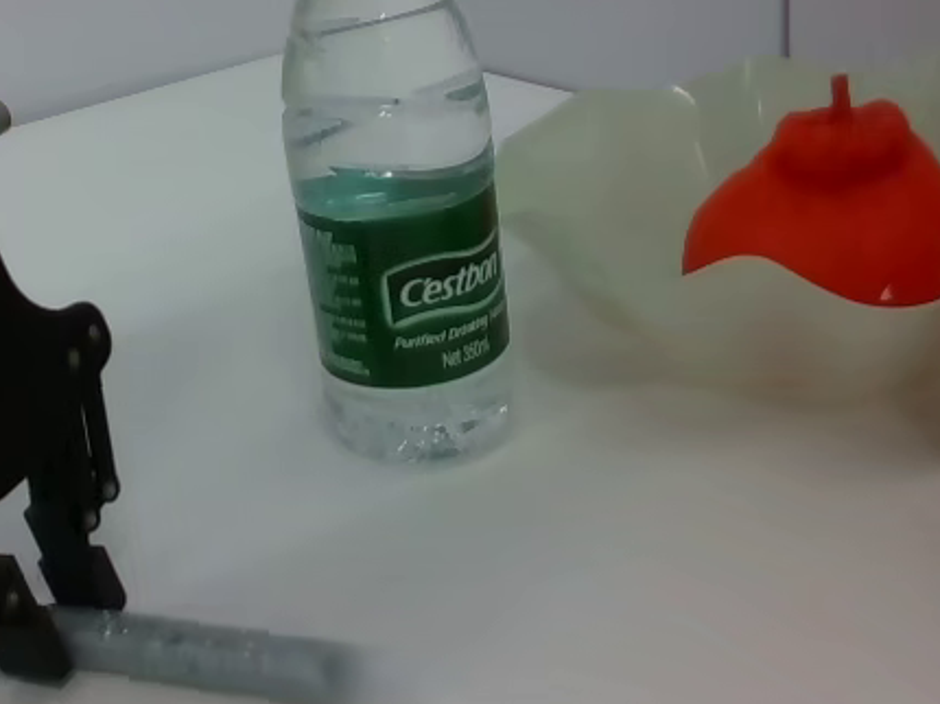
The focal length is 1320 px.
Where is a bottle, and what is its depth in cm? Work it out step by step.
Position in the image: (388, 123)
Endpoints: (289, 170), (490, 138)
Size in the image = sqrt((490 - 289)^2 + (170 - 138)^2) = 204 px
Actual size ≈ 5.8 cm
Depth = focal length * actual size / size in the image = 1320 * 5.8 / 204 = 37.5 cm
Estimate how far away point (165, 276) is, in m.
0.591
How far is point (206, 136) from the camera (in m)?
0.783
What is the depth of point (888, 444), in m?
0.384
